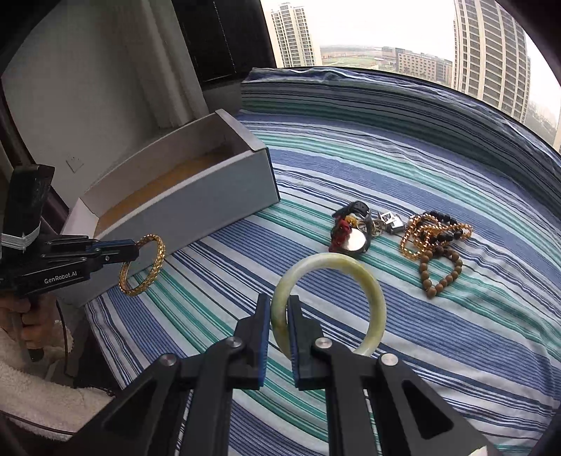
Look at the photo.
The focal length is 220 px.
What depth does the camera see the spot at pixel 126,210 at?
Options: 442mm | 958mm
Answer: 442mm
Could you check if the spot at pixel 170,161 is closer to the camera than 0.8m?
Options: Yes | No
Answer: Yes
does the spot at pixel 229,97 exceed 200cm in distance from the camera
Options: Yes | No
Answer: No
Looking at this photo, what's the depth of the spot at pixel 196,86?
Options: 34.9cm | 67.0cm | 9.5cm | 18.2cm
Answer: 67.0cm
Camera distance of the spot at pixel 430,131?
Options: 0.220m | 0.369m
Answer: 0.369m
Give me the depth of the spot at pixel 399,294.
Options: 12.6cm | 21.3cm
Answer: 21.3cm
